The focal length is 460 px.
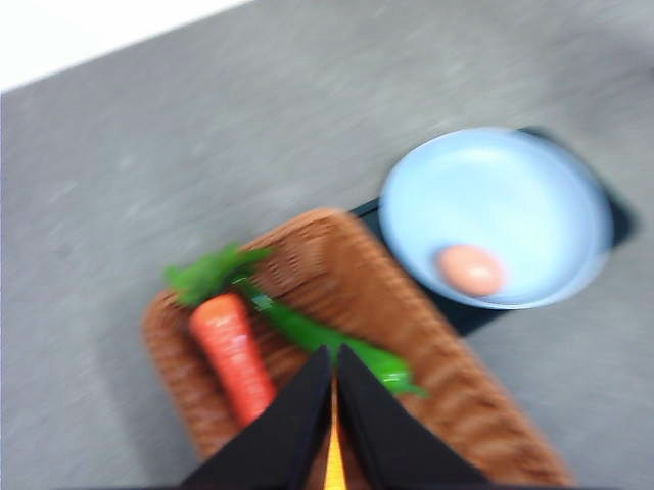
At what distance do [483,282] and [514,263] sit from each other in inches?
2.52

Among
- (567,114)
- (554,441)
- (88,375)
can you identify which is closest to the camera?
(554,441)

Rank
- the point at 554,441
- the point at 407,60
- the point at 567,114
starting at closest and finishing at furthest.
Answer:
the point at 554,441
the point at 567,114
the point at 407,60

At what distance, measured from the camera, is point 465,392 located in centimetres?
35.1

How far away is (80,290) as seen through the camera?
0.460 meters

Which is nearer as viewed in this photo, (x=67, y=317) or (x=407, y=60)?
(x=67, y=317)

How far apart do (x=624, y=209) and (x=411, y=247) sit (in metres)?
0.232

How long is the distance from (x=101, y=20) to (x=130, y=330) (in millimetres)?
429

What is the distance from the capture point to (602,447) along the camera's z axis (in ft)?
1.228

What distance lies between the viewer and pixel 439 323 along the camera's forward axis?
1.201 feet

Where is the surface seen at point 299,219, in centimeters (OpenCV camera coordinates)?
(-3.6, -2.2, 41.5)

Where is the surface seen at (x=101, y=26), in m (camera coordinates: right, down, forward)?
(-0.315, -0.289, 0.615)

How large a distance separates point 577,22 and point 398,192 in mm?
409

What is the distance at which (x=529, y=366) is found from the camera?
0.407m

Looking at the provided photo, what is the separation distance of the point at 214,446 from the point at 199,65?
0.496 m

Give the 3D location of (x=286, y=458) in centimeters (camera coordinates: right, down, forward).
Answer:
(-0.8, 3.4, 7.4)

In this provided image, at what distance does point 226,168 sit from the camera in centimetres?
53.2

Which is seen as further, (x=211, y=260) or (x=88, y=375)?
(x=88, y=375)

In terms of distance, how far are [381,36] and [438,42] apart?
7.9 centimetres

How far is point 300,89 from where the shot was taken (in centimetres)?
59.6

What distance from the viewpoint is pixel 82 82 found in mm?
618

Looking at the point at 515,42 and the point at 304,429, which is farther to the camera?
the point at 515,42

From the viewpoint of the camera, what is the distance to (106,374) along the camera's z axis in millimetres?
416
